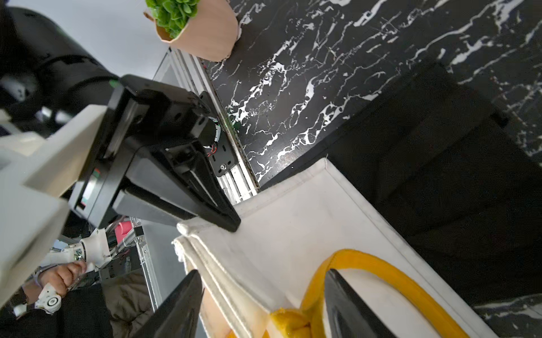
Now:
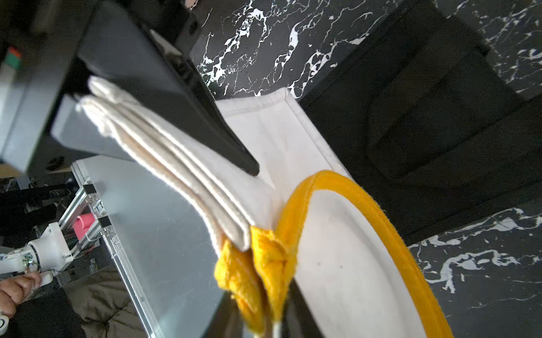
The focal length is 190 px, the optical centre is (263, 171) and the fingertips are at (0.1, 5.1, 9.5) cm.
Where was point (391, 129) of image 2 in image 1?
[402, 186]
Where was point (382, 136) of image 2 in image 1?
[391, 192]
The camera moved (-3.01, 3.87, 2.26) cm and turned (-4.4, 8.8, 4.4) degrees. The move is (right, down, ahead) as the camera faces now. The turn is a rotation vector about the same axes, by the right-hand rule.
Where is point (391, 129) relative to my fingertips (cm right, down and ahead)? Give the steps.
In image 1: (402, 186)
Lens distortion: small, but non-square pixels can throw off triangulation
Estimated depth ≈ 25.9 cm
Right of the camera ≈ 17.7 cm
Down from the camera ≈ -5.3 cm
Offset = (right, down, depth) − fingertips = (17.7, -5.3, 25.9) − (0.1, 5.1, 9.5) = (17.6, -10.4, 16.4) cm
Between the fingers? no
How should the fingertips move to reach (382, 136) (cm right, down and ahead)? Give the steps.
In image 1: (391, 192)
Lens distortion: small, but non-square pixels can throw off triangulation
Estimated depth ≈ 26.3 cm
Right of the camera ≈ 16.6 cm
Down from the camera ≈ -4.5 cm
Offset = (right, down, depth) − fingertips = (16.6, -4.5, 26.3) − (0.1, 5.1, 9.5) = (16.5, -9.6, 16.8) cm
Between the fingers? no
